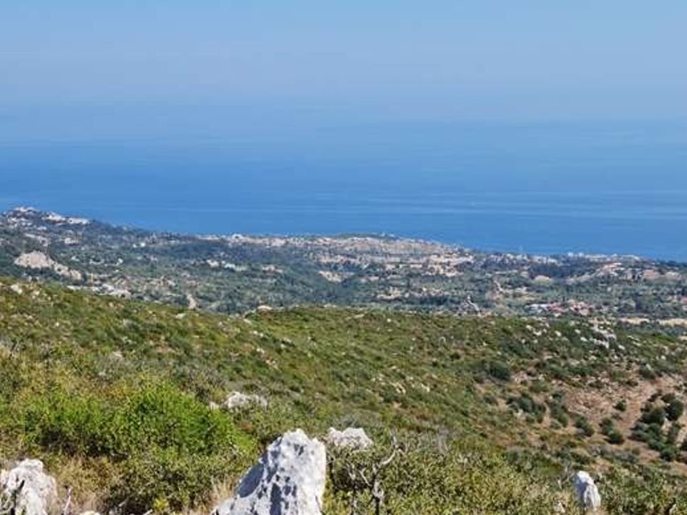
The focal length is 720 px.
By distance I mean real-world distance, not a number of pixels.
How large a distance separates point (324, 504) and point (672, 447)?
109 ft

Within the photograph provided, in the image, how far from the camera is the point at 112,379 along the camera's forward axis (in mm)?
17953

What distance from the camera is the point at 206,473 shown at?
35.4ft

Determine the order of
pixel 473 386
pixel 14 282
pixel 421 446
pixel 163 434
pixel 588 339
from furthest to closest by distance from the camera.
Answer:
pixel 588 339 > pixel 473 386 > pixel 14 282 > pixel 421 446 > pixel 163 434

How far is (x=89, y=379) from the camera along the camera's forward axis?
17430 millimetres

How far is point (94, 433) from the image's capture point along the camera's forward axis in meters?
11.9

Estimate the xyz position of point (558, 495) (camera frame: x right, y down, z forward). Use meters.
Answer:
(4.16, 4.70, 14.41)

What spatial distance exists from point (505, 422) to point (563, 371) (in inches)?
422

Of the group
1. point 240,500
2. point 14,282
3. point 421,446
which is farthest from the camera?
point 14,282

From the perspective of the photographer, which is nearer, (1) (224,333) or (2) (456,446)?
(2) (456,446)

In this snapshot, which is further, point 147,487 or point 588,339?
point 588,339

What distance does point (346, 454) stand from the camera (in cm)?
1267

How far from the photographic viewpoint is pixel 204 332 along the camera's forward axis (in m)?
34.5

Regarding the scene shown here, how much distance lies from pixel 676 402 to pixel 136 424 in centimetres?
3920

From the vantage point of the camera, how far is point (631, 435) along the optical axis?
39.7 meters

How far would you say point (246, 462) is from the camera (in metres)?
12.6

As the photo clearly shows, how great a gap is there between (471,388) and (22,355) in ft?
92.6

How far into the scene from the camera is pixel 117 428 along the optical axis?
11.9m

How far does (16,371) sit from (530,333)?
4108 centimetres

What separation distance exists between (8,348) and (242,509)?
12.7 m

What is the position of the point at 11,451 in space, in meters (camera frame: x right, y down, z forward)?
(-5.24, 3.06, 10.60)

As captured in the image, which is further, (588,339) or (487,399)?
(588,339)

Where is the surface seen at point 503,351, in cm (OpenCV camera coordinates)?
(1026, 632, 4835)
